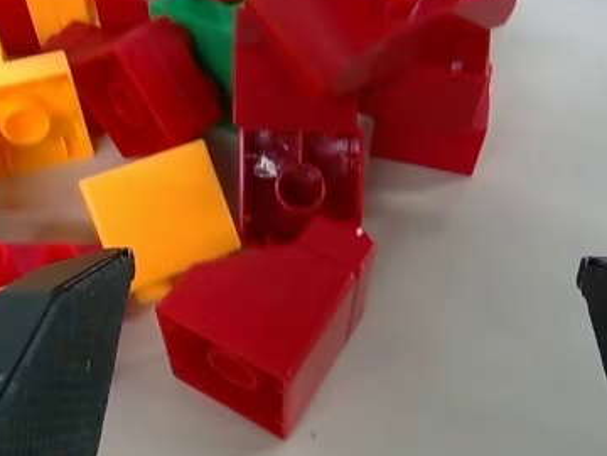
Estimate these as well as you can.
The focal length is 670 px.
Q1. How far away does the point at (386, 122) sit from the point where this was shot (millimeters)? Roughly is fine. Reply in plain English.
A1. The picture puts the point at (386, 122) at a depth of 185 millimeters.

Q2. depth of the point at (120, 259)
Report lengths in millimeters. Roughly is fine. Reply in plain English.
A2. The point at (120, 259) appears at a camera distance of 98 millimeters.

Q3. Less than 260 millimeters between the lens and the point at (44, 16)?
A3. yes

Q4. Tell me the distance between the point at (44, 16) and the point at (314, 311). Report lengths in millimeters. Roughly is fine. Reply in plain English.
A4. The 3D distance between the point at (44, 16) and the point at (314, 311) comes to 132 millimeters.

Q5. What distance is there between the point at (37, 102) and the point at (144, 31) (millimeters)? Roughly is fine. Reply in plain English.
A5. The segment joining the point at (37, 102) and the point at (144, 31) has a length of 33 millimeters.

